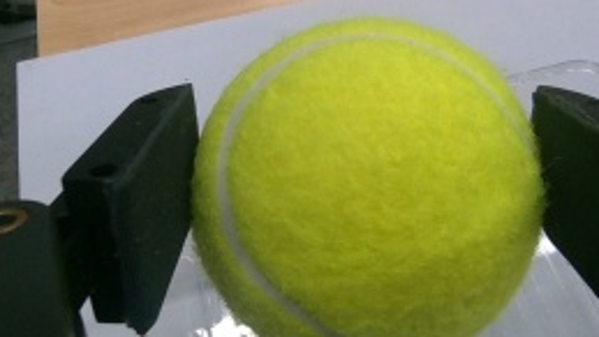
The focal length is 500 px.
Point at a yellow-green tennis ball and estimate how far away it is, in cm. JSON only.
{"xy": [366, 204], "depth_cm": 8.4}
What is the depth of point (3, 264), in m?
0.065
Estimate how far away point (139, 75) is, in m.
0.257
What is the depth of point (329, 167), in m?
0.085
